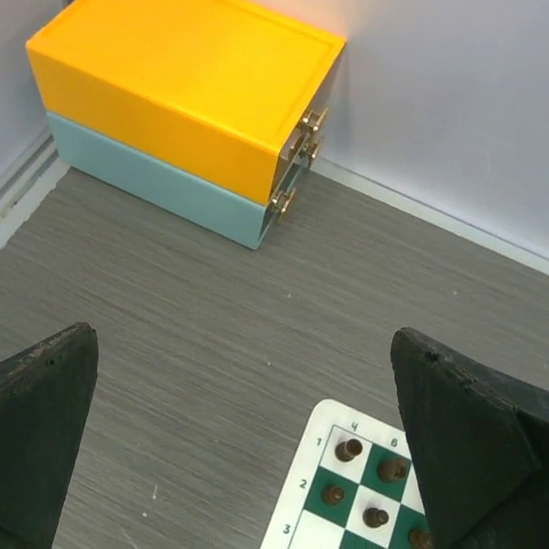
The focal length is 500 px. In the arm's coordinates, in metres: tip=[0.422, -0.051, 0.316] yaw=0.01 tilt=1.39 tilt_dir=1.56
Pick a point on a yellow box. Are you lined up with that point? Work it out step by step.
Yellow box: pixel (189, 77)
Spot straight below the gripper: (200, 475)
Error right in the image: about -0.031 m
Error up in the image: about 0.287 m
Image right, in the arm's axes = (cos(yaw), sin(yaw)) = (cos(0.01), sin(0.01)) = (1.000, 0.010)
Image up, in the arm's axes = (-sin(yaw), cos(yaw)) = (-0.010, 1.000)
Move = error right * image right + error up * image up = -0.031 * (1.000, 0.010) + 0.287 * (-0.010, 1.000) = (-0.034, 0.287) m
Goal = tip + move = (0.422, -0.051) + (-0.034, 0.287) = (0.388, 0.236) m
Distance to move = sqrt((-0.034)^2 + 0.287^2) = 0.289 m
Lined up (within 0.02 m)? 0.289 >= 0.02, so no
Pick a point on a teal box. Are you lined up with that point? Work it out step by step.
Teal box: pixel (101, 157)
Spot straight below the gripper: (200, 475)
Error right in the image: about -0.114 m
Error up in the image: about 0.282 m
Image right, in the arm's axes = (cos(yaw), sin(yaw)) = (cos(0.01), sin(0.01)) = (1.000, 0.010)
Image up, in the arm's axes = (-sin(yaw), cos(yaw)) = (-0.010, 1.000)
Move = error right * image right + error up * image up = -0.114 * (1.000, 0.010) + 0.282 * (-0.010, 1.000) = (-0.117, 0.281) m
Goal = tip + move = (0.422, -0.051) + (-0.117, 0.281) = (0.305, 0.230) m
Distance to move = sqrt((-0.117)^2 + 0.281^2) = 0.304 m
Lined up (within 0.02 m)? 0.304 >= 0.02, so no
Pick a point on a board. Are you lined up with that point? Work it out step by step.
Board: pixel (334, 488)
Spot straight below the gripper: (200, 475)
Error right in the image: about 0.104 m
Error up in the image: about -0.012 m
Image right, in the arm's axes = (cos(yaw), sin(yaw)) = (cos(0.01), sin(0.01)) = (1.000, 0.010)
Image up, in the arm's axes = (-sin(yaw), cos(yaw)) = (-0.010, 1.000)
Move = error right * image right + error up * image up = 0.104 * (1.000, 0.010) + (-0.012) * (-0.010, 1.000) = (0.104, -0.011) m
Goal = tip + move = (0.422, -0.051) + (0.104, -0.011) = (0.526, -0.062) m
Distance to move = sqrt(0.104^2 + (-0.011)^2) = 0.105 m
Lined up (within 0.02 m)? 0.105 >= 0.02, so no
